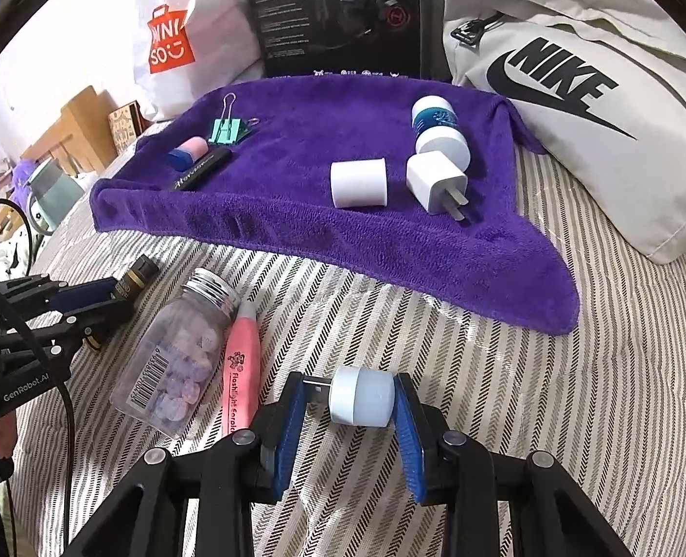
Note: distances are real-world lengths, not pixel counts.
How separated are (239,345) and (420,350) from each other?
0.276ft

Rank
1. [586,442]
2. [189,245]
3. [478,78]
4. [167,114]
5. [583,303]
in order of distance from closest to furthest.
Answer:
[586,442], [583,303], [189,245], [478,78], [167,114]

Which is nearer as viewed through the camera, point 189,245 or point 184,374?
point 184,374

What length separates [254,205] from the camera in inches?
5.76

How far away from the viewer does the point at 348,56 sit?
0.944ft

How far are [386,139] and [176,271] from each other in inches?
7.42

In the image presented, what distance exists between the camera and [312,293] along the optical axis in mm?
156

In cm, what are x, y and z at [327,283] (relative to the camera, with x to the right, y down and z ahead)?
(-0.8, 0.2, 15.8)

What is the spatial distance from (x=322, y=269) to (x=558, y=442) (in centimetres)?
15.1

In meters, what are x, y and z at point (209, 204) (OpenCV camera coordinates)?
(-0.076, -0.044, 0.157)

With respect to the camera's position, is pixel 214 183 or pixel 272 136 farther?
pixel 272 136

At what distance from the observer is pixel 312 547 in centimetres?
8.5

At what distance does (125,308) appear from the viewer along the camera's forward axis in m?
0.16

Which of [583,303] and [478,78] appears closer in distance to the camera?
[583,303]

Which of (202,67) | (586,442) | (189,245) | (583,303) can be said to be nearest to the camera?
(586,442)

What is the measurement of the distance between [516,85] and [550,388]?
0.23 meters

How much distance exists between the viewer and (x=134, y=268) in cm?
17.7

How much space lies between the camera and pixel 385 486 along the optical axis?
9.8cm

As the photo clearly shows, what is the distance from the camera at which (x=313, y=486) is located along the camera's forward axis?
0.333 ft

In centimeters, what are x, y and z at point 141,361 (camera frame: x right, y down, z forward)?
(-8.9, 3.4, 10.6)

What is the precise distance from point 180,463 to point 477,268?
12.9 cm

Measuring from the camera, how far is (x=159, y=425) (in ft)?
0.35

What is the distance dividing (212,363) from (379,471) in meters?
0.09
